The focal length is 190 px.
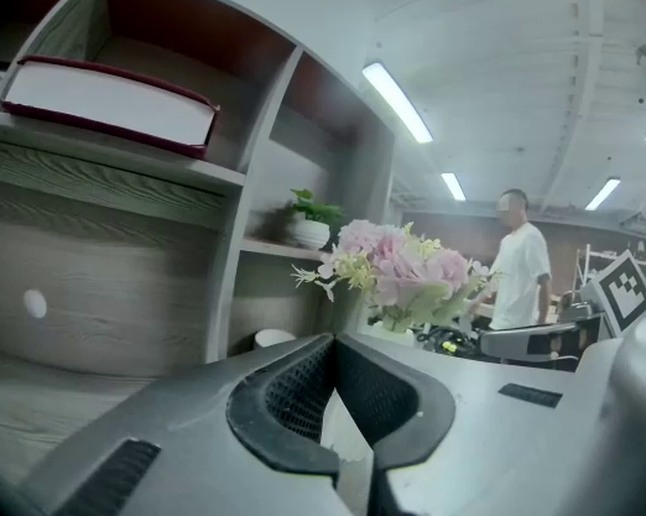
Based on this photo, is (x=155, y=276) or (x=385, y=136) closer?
(x=155, y=276)

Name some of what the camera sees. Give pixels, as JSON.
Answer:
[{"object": "flowers", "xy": [405, 274]}]

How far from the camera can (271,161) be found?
31.6cm

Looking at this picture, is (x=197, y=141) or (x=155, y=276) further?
(x=155, y=276)

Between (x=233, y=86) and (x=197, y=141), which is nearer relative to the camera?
(x=197, y=141)

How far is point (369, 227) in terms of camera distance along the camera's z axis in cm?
18.2

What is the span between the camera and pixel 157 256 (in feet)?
0.751

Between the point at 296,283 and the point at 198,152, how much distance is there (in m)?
0.318

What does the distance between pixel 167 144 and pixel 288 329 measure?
1.320ft

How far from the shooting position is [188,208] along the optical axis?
0.791 ft

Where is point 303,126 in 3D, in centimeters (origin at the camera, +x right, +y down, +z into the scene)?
(-4.2, -27.4, 33.6)

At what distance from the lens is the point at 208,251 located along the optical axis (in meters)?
0.275

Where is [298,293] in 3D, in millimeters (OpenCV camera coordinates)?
(-54, 81, 417)

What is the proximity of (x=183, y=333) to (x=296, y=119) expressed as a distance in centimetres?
45.5

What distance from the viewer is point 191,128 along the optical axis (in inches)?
4.63

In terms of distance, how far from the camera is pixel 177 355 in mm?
265

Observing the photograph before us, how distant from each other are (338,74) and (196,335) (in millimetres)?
495

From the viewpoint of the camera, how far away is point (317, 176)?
0.386 meters
